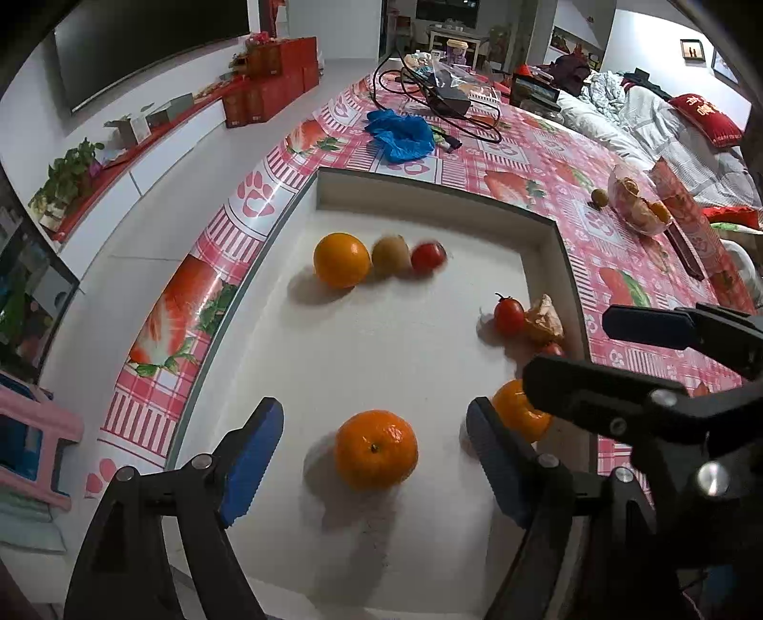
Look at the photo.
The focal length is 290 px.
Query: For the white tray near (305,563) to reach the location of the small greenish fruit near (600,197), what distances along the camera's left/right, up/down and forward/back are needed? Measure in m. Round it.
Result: 0.34 m to the right; 0.29 m up; 0.17 m forward.
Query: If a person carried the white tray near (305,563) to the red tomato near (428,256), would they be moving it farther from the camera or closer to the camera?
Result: Farther.
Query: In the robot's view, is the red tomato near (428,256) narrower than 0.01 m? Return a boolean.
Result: False
